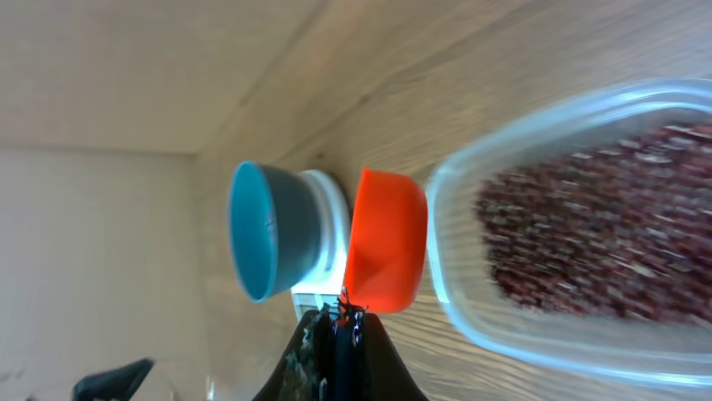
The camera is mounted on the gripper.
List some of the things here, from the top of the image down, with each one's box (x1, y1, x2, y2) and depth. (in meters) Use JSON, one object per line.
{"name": "clear plastic container", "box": [427, 79, 712, 387], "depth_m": 0.175}
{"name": "dark red beans", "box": [474, 125, 712, 324], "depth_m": 0.178}
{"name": "blue cup", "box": [228, 162, 320, 302], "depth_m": 0.364}
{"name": "white plastic object", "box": [290, 169, 350, 296], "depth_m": 0.437}

